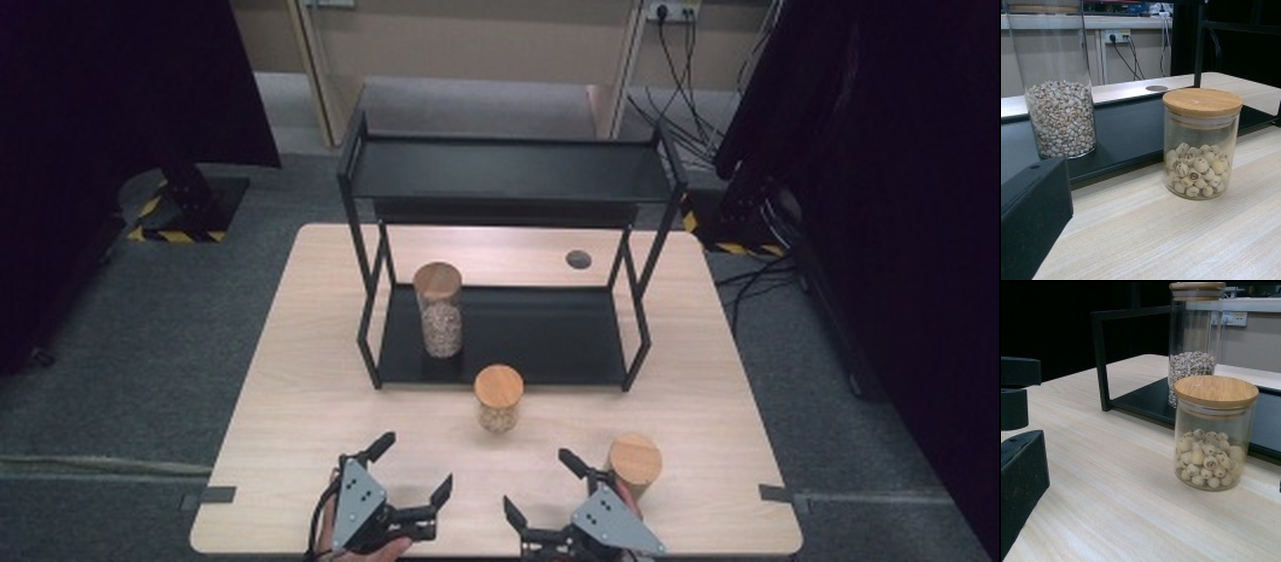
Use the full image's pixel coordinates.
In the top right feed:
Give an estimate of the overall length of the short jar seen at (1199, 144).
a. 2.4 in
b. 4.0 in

b.

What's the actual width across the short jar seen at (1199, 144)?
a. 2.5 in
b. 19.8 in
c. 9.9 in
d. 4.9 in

a.

